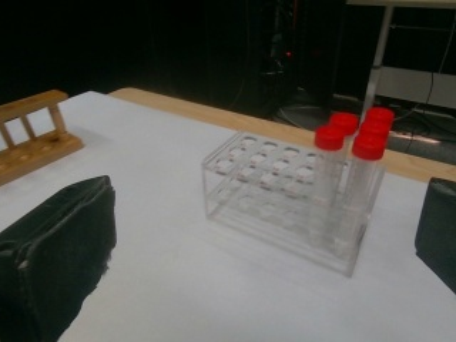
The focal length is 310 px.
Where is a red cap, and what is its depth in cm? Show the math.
Pixel: (328, 138)
Edges: (315, 136), (343, 140)
Size in the image = √((343 - 315)² + (140 - 136)²) = 28 px
Physical size ≈ 2.0 cm
Distance = focal length · physical size / size in the image = 310 · 2.0 / 28 = 22.1 cm
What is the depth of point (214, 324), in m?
0.239
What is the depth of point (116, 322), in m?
0.242
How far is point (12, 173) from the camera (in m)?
0.404
